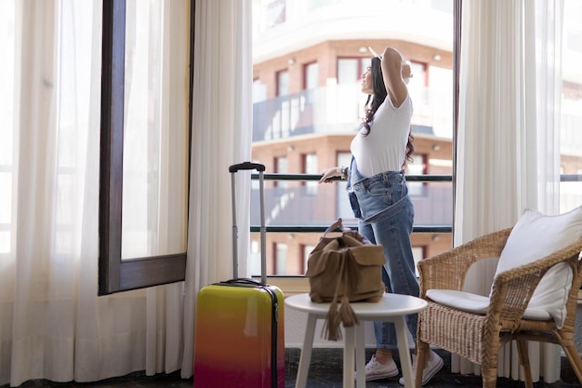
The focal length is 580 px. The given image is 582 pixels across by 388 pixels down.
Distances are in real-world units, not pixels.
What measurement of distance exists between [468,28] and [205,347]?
6.63 ft

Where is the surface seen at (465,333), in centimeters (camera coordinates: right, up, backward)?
(67, -53, -222)

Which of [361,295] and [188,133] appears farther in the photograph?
[188,133]

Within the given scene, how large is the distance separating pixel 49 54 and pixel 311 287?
72.6 inches

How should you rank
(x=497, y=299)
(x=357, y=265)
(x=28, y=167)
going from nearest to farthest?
1. (x=357, y=265)
2. (x=497, y=299)
3. (x=28, y=167)

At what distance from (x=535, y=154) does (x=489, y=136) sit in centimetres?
24

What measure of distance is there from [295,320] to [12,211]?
1521 mm

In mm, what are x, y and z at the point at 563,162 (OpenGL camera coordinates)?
(1380, 160, -2934)

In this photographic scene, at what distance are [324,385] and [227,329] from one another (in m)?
0.75

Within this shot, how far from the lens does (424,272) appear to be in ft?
8.47

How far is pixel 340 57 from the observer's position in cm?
1295

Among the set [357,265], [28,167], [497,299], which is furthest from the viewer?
[28,167]

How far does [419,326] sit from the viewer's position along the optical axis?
8.27 ft

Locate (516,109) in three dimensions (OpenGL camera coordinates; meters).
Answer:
(1.12, 0.42, -2.88)

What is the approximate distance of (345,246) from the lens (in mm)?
1837

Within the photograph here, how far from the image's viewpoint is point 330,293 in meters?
1.71

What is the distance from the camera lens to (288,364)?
3.08m

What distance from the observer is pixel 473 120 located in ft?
9.60

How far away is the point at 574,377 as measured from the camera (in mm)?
2877

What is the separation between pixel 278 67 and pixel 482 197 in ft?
37.4

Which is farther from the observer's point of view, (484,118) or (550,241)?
(484,118)

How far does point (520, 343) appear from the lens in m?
2.55
